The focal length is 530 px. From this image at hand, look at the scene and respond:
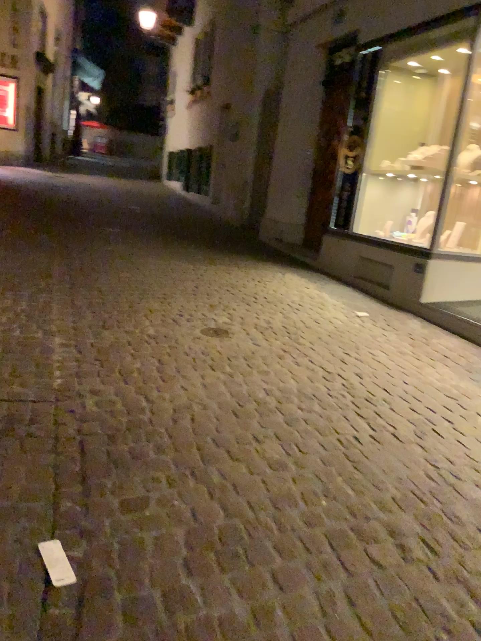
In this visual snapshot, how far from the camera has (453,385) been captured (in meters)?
3.09

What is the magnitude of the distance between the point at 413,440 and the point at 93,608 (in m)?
1.54

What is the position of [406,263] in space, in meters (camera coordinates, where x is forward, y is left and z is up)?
(4.55, -1.42, 0.43)

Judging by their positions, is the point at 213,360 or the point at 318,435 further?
the point at 213,360

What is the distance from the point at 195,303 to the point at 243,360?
1.11 meters

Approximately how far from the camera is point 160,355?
3078 millimetres

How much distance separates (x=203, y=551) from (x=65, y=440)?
0.81 m

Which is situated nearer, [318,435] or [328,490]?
[328,490]

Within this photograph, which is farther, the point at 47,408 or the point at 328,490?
the point at 47,408

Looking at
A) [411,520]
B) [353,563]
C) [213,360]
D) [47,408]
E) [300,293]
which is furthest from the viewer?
[300,293]

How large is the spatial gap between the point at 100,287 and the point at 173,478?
253 centimetres

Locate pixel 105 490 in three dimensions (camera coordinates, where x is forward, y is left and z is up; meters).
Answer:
(1.90, 0.48, -0.63)

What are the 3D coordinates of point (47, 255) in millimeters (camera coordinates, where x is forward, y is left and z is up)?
(4988, 1794, 543)

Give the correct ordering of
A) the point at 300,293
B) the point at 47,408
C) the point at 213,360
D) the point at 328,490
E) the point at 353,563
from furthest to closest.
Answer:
1. the point at 300,293
2. the point at 213,360
3. the point at 47,408
4. the point at 328,490
5. the point at 353,563

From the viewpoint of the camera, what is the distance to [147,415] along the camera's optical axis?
7.94 ft

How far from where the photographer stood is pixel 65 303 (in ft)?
12.4

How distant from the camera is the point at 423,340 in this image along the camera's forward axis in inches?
151

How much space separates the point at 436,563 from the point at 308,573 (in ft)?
1.38

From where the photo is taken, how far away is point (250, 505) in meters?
1.88

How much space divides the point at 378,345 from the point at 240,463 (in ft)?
5.92

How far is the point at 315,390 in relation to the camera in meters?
2.85

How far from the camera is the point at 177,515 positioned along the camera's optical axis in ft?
5.94

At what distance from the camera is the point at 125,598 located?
1.49 meters
